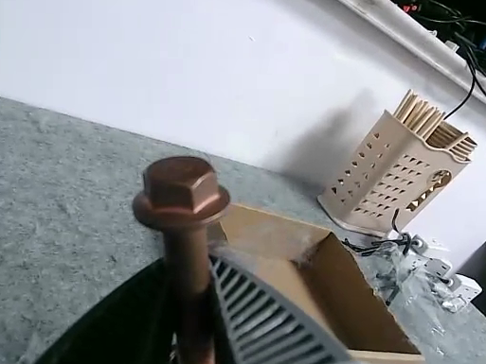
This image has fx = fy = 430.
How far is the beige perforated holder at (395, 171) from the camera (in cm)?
55.2
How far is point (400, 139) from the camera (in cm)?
52.6
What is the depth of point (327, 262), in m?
0.420
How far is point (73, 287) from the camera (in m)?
0.271
